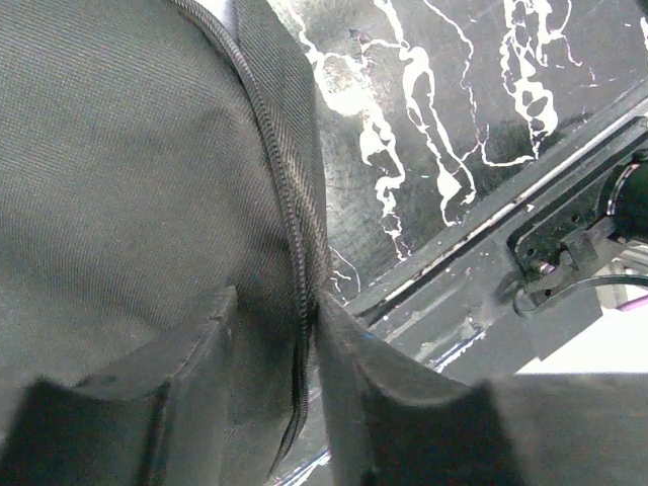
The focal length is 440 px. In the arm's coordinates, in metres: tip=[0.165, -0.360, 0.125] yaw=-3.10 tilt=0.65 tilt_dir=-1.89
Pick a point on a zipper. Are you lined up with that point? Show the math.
Zipper: at (208, 27)
Spot straight below the gripper: (269, 294)
Offset right in the picture ≈ -0.018 m
Offset up in the picture ≈ 0.086 m
Picture right, in the arm's axes = (cos(yaw), sin(yaw)) = (cos(-3.10), sin(-3.10)) = (-0.999, -0.042)
Picture up, in the arm's axes = (-sin(yaw), cos(yaw)) = (0.042, -0.999)
Move = offset right × picture right + offset up × picture up = -0.018 × (-0.999, -0.042) + 0.086 × (0.042, -0.999) = (0.022, -0.085) m
New position = tip + move = (0.165, -0.360) + (0.022, -0.085) = (0.187, -0.445) m
Distance to move = √(0.022² + (-0.085)²) = 0.088 m
Lined up (within 0.02 m)? 0.088 ≥ 0.02, so no
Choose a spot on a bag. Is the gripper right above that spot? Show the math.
Bag: at (92, 167)
Spot straight below the gripper: (269, 294)
Offset right in the picture ≈ -0.055 m
Offset up in the picture ≈ 0.043 m
Picture right, in the arm's axes = (cos(yaw), sin(yaw)) = (cos(-3.10), sin(-3.10)) = (-0.999, -0.042)
Picture up, in the arm's axes = (-sin(yaw), cos(yaw)) = (0.042, -0.999)
Move = offset right × picture right + offset up × picture up = -0.055 × (-0.999, -0.042) + 0.043 × (0.042, -0.999) = (0.057, -0.041) m
New position = tip + move = (0.165, -0.360) + (0.057, -0.041) = (0.222, -0.401) m
Distance to move = √(0.057² + (-0.041)²) = 0.070 m
Lined up (within 0.02 m)? 0.070 ≥ 0.02, so no
